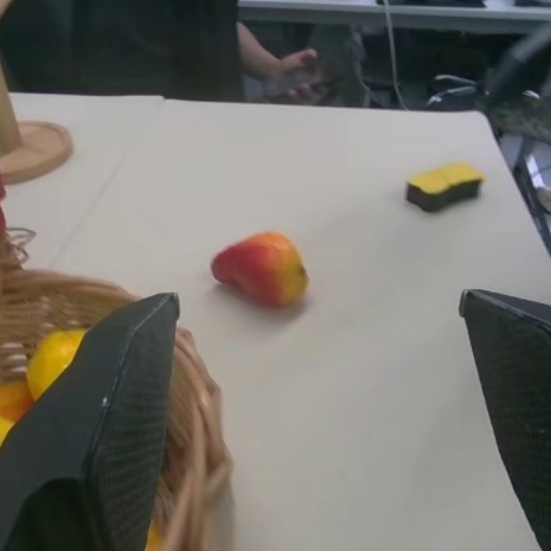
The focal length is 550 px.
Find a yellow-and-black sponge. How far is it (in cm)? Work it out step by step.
Position in the image: (444, 185)
Edge pixels: (406, 199), (481, 174)
Size in the image = √((481 − 406)² + (199 − 174)²) = 79 px
Real size ≈ 7.8 cm
Depth = focal length × real size / size in the image = 550 × 7.8 / 79 = 54.3 cm
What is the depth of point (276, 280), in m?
0.384
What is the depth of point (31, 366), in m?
0.262
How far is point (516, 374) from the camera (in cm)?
8.2
